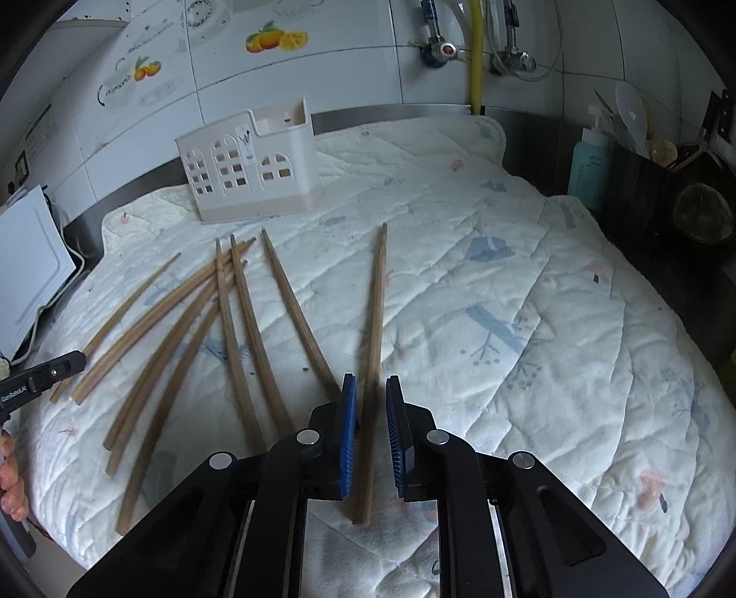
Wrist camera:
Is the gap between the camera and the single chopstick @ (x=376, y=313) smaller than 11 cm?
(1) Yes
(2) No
2

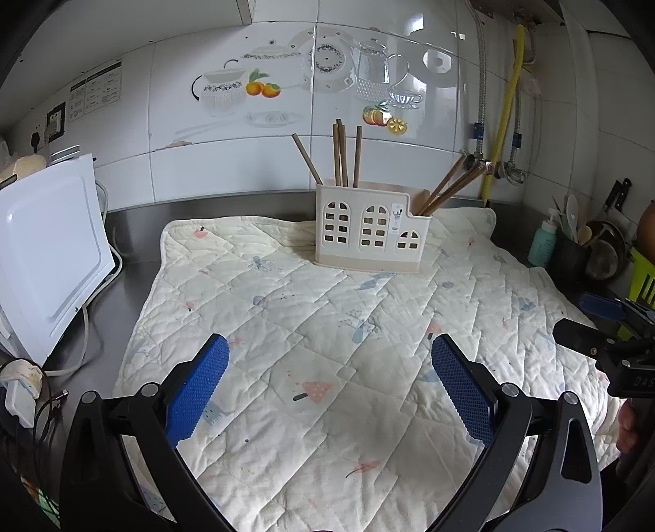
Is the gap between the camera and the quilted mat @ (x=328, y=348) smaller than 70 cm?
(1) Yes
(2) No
1

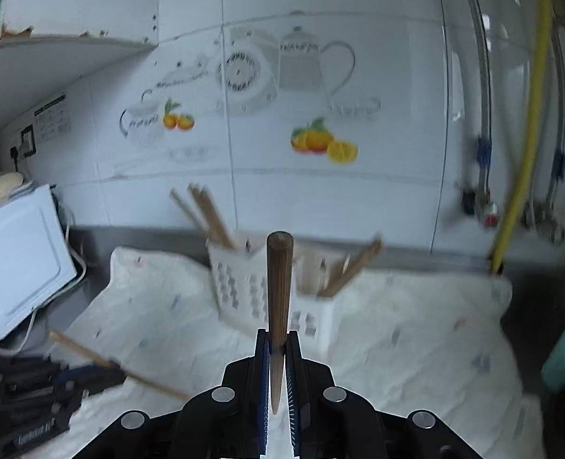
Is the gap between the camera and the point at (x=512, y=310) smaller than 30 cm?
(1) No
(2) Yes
1

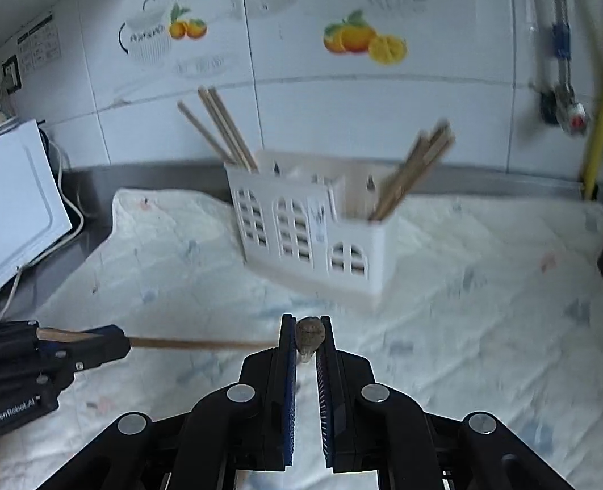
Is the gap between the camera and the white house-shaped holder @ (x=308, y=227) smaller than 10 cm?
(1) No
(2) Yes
1

